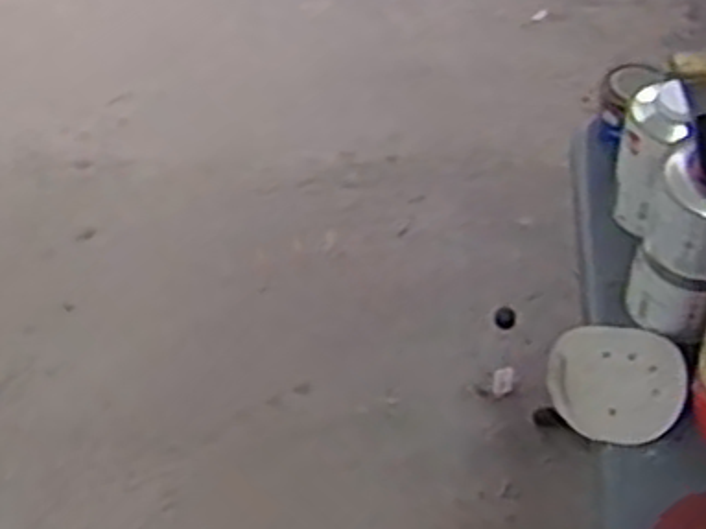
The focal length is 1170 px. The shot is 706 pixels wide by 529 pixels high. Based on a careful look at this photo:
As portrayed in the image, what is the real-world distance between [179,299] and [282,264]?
194mm

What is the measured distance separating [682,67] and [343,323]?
3.223ft

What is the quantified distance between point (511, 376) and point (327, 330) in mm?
328

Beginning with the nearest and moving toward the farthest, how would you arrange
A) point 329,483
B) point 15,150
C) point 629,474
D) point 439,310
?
1. point 629,474
2. point 329,483
3. point 439,310
4. point 15,150

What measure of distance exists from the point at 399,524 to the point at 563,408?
2.355 ft

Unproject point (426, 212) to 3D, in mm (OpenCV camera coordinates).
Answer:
(137, -96, 2168)

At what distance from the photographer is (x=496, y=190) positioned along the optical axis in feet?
7.125

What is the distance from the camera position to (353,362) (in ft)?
6.417

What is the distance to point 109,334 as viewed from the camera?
6.878ft

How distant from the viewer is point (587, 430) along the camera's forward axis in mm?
1094

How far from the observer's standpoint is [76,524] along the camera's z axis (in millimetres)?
1806

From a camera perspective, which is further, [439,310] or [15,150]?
[15,150]

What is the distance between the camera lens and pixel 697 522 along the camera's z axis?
1.027 metres

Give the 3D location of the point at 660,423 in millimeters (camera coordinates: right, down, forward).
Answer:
(285, 147, 1088)

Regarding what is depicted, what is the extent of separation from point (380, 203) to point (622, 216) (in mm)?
978

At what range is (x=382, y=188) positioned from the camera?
7.174 feet

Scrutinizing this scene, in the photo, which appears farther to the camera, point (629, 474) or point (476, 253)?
point (476, 253)

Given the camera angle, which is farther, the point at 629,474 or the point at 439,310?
the point at 439,310

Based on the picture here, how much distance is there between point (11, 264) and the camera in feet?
6.967

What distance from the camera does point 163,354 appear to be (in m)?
2.058

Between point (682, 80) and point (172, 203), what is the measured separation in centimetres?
125.3

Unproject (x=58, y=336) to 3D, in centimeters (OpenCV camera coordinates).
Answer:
(-51.7, 12.5, 208.4)

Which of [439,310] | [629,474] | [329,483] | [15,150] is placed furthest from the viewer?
[15,150]
